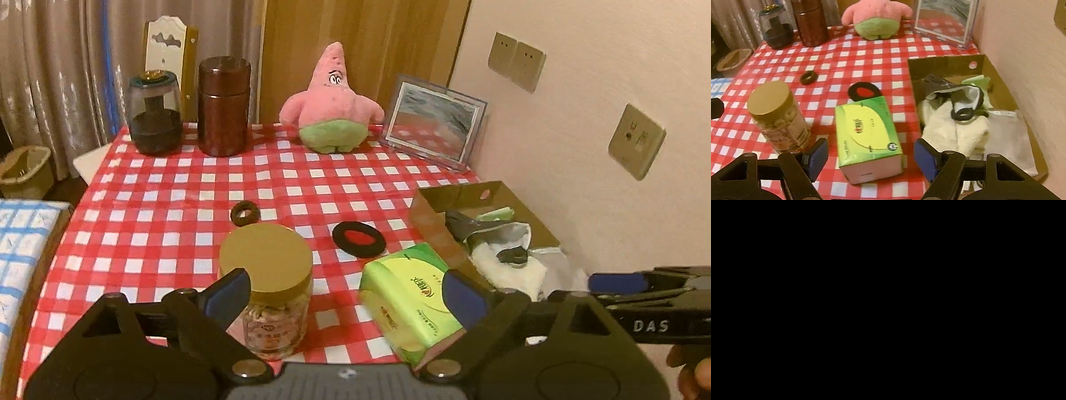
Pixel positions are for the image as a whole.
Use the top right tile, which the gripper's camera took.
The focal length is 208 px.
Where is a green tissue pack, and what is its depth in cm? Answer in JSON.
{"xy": [869, 130], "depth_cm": 33.2}
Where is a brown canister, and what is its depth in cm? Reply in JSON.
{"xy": [809, 20], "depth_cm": 68.1}
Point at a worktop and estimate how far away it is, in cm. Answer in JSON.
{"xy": [885, 55], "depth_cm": 63.6}
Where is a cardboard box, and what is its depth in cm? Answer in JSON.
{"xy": [944, 64], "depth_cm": 50.0}
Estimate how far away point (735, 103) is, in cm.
55.6
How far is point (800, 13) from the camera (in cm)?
66.2
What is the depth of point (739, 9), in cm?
164.1
